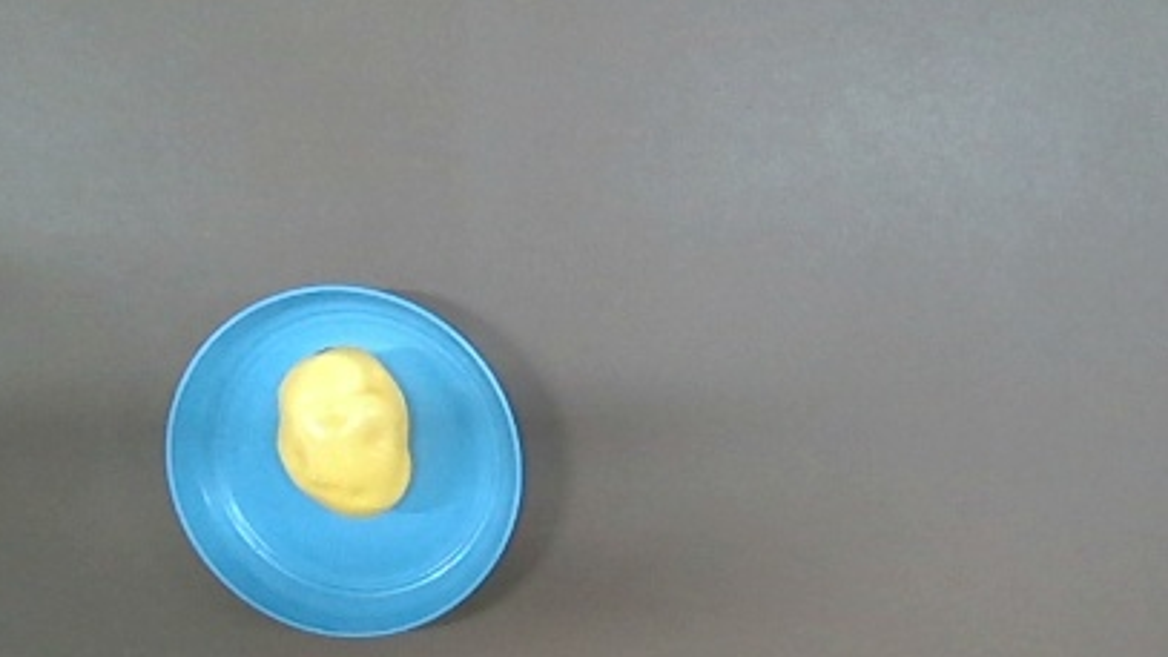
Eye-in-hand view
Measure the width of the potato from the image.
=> The span of the potato from edge to edge is 69 mm.
